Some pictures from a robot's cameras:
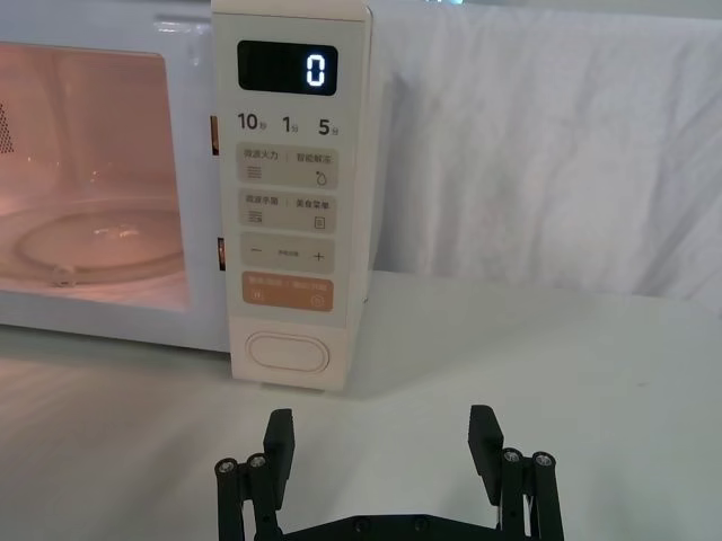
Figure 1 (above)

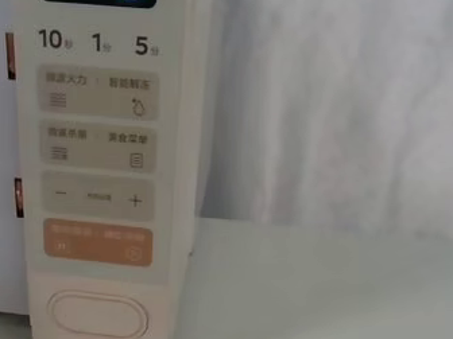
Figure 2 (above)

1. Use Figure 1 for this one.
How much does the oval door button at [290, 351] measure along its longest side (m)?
0.058 m
